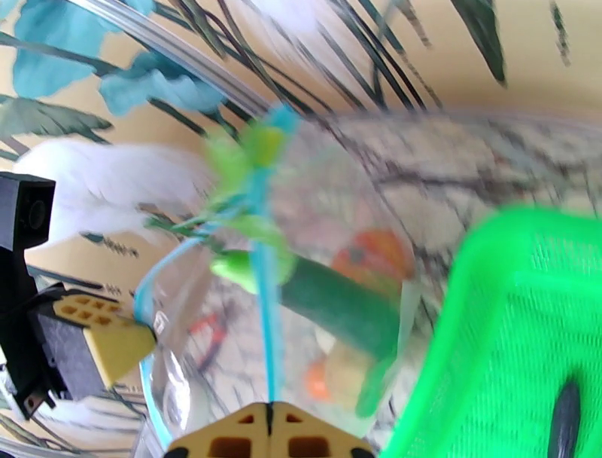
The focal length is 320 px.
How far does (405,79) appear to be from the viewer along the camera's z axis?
1.255 feet

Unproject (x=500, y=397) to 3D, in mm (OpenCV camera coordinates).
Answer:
(220, 163, 219)

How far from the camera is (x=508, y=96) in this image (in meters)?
0.29

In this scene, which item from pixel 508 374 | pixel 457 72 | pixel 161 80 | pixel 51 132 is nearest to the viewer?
pixel 508 374

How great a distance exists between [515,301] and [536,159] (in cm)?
16.2

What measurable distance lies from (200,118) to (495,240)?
53.3cm

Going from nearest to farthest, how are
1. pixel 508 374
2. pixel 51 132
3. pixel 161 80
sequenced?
pixel 508 374, pixel 51 132, pixel 161 80

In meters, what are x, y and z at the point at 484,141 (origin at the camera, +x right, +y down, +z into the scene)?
(0.248, -0.113, 0.310)

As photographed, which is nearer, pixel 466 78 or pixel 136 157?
pixel 466 78

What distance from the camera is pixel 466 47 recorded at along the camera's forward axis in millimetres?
267

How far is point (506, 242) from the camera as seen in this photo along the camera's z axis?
0.22 m

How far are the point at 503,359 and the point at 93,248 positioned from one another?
611 millimetres

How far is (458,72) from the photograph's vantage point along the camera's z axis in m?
0.32

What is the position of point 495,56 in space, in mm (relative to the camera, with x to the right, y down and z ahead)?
(251, -207, 251)

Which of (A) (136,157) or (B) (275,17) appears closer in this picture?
(B) (275,17)

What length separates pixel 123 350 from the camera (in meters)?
0.14

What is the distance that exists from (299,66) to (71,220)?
46.0 centimetres

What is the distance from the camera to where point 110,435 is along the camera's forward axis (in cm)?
53.5

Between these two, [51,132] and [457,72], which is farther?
[51,132]

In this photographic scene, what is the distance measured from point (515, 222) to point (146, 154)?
0.55 metres

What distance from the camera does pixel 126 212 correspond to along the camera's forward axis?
0.51 metres

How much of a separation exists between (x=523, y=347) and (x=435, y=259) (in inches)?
5.95

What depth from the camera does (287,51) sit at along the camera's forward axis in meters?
0.44
